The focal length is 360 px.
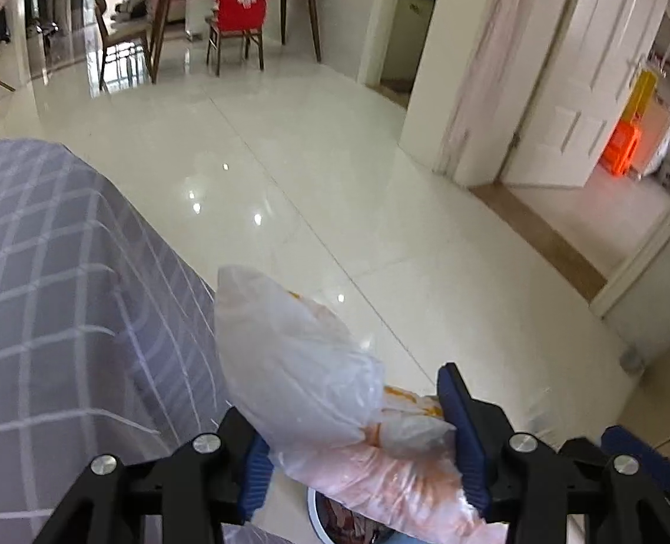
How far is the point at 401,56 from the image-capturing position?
7.609 feet

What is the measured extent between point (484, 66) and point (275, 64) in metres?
1.966

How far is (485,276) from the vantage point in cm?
114.9

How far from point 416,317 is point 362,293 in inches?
6.60

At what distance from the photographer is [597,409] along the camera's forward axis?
32.53 inches

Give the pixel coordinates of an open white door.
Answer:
(595, 66)

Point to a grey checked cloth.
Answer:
(6, 337)

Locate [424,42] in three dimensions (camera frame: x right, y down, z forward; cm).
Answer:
(63.9, -175.3, 229.6)

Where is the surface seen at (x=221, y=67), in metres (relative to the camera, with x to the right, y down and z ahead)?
(-0.906, -1.586, 2.400)

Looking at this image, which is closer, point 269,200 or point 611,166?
point 269,200

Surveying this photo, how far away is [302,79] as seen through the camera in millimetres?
2310

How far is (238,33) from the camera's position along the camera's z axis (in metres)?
2.123

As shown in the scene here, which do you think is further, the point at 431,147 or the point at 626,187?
the point at 626,187

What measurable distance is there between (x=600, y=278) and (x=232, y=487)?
5.454 feet

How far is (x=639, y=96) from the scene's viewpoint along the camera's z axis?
178.5 cm

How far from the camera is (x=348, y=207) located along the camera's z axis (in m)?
1.302

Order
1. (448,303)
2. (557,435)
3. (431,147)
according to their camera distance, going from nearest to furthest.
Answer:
(557,435) < (448,303) < (431,147)

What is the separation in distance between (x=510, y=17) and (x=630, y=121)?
1928 mm

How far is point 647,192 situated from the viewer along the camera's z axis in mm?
2206
